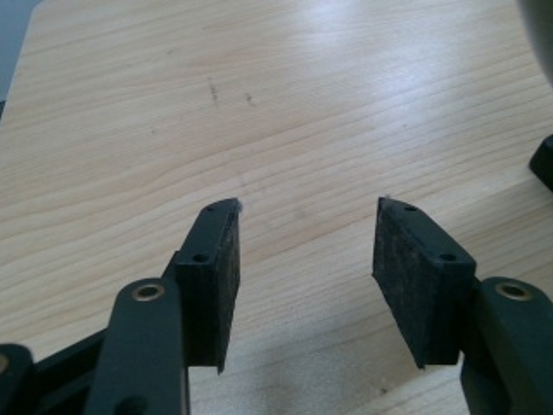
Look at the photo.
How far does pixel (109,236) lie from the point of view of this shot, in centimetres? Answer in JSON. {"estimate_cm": 18.5}
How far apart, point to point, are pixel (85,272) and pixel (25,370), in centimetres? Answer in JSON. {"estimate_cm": 13.0}
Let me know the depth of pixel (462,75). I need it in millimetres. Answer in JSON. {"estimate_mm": 231}
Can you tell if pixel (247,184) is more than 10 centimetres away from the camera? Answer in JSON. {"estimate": true}
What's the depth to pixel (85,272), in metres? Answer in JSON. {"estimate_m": 0.173}
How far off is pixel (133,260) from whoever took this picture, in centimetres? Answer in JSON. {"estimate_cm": 17.3}
